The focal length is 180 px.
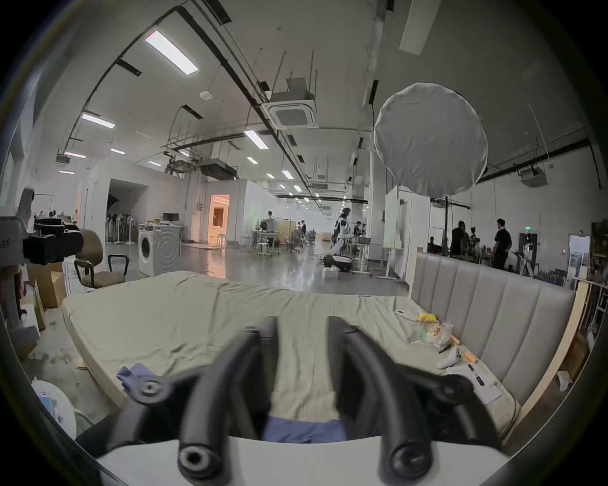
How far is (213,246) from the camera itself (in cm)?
649.5

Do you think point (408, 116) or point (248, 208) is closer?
point (408, 116)

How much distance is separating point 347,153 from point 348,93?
146.24 inches

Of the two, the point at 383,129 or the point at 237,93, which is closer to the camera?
the point at 383,129

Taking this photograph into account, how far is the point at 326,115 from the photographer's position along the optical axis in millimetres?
5390

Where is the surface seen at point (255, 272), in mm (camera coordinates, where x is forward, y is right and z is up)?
(3736, -1058, -627)

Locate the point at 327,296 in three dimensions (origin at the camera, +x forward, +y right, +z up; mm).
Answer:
(1189, 157, -369)

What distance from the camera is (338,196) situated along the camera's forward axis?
787.0 cm

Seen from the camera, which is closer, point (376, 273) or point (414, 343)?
point (414, 343)

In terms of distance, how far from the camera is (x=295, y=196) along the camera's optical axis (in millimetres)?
7775

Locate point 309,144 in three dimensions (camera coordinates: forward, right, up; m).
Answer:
(7.502, 0.242, 4.541)

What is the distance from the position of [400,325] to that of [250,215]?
768.5 cm

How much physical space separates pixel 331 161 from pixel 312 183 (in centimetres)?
148.8

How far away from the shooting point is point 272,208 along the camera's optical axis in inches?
313.99

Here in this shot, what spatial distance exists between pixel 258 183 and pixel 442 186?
8.316 m

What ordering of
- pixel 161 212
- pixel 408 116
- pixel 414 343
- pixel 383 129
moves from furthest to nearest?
pixel 161 212, pixel 383 129, pixel 408 116, pixel 414 343

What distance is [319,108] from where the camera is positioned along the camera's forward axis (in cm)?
500.0

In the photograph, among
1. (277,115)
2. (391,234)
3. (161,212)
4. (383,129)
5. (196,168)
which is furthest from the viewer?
(196,168)

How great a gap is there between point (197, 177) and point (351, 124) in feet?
22.534

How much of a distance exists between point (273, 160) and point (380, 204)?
5195 millimetres

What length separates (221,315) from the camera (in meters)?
0.758

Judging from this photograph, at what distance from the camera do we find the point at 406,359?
1.626 ft

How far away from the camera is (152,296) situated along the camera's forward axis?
768mm
